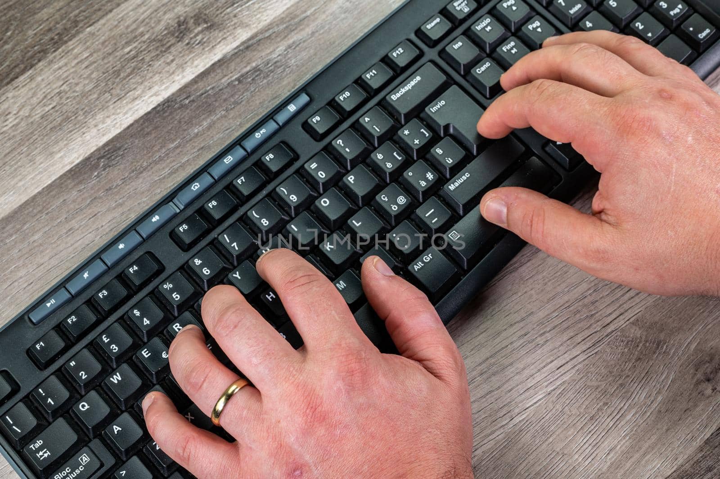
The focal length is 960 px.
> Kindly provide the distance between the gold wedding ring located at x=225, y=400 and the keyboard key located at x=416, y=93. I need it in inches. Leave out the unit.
7.1
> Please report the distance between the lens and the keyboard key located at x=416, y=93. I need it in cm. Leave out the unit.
48.9
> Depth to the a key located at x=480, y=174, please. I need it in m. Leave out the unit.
0.481
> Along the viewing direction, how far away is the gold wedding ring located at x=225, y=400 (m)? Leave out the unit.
0.434
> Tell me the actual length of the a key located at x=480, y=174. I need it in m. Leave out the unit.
0.045
